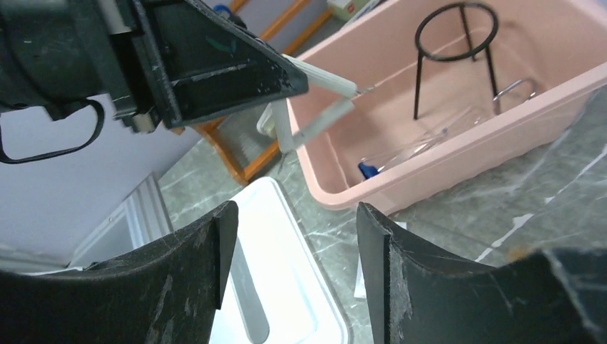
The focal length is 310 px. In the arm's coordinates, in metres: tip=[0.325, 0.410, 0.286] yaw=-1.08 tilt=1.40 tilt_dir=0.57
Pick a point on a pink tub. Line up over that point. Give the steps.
Pink tub: at (549, 44)
Going straight down, the gripper lands at: (403, 287)
Offset right in the picture ~ 0.195 m
Offset up in the picture ~ 0.209 m
Picture right, in the arm's axes = (cos(yaw), sin(yaw)) = (cos(-1.08), sin(-1.08)) = (0.471, -0.882)
Picture up, in the arm's axes = (-sin(yaw), cos(yaw)) = (0.882, 0.471)
Move = offset right * picture right + offset up * picture up = 0.195 * (0.471, -0.882) + 0.209 * (0.882, 0.471) = (0.276, -0.074) m
Target = tip + move = (0.325, 0.410) + (0.276, -0.074) = (0.601, 0.336) m
Length of the move = sqrt(0.276**2 + (-0.074)**2) = 0.286 m
Already lined up (within 0.02 m)? 0.286 >= 0.02, so no
